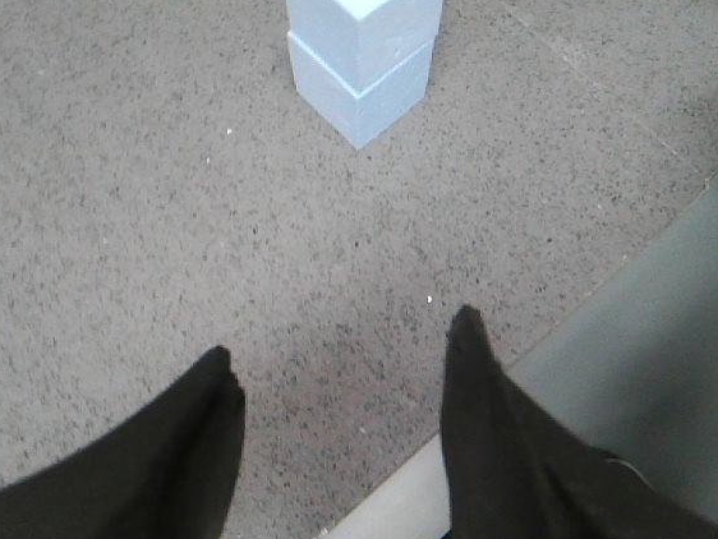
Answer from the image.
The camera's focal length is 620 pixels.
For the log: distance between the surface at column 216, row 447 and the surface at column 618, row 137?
36.9 centimeters
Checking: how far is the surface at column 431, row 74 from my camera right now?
41.4 centimeters
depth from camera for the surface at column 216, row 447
10.1 centimeters
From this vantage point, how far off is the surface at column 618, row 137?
39.8 centimeters
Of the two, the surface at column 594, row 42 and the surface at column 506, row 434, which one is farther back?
The surface at column 594, row 42
